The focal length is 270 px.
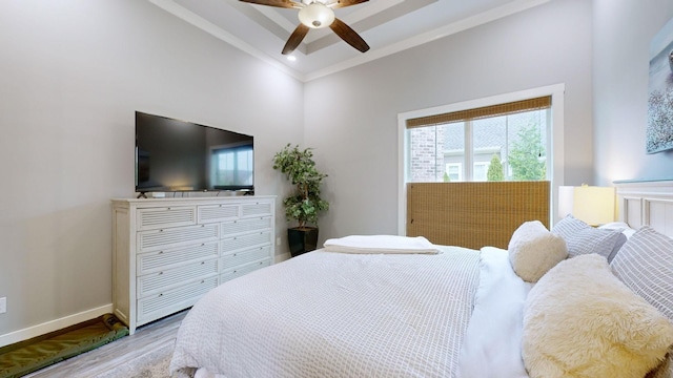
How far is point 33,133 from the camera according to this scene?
6.59 feet

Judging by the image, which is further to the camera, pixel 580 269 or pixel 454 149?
pixel 454 149

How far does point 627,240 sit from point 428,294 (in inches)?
33.4

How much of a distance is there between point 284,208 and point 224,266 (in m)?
1.48

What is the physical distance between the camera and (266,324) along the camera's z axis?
1.02m

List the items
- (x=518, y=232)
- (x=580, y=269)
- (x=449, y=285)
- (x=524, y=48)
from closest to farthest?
(x=580, y=269)
(x=449, y=285)
(x=518, y=232)
(x=524, y=48)

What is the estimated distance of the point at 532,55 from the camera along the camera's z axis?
268 centimetres

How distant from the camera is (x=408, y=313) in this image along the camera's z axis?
3.48 feet

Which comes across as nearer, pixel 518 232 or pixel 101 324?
pixel 518 232

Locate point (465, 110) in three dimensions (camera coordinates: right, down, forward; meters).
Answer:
(1.48, -0.90, 3.06)

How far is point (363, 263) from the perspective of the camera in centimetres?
171

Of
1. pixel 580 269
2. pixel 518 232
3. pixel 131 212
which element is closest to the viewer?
pixel 580 269

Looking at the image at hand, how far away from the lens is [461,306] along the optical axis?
111 cm

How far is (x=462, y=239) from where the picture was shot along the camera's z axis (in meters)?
3.08

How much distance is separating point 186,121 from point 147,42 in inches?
31.6

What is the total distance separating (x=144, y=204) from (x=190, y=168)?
2.11ft

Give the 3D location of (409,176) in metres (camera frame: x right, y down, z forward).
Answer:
(0.96, -0.16, 3.51)

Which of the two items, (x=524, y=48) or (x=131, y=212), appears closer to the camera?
(x=131, y=212)

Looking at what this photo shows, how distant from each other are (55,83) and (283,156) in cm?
231

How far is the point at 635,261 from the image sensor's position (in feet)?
3.10

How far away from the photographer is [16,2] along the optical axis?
1.94 m

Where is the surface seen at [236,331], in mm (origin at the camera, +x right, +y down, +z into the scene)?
(-409, 581, 1085)

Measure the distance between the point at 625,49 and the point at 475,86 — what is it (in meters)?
1.29
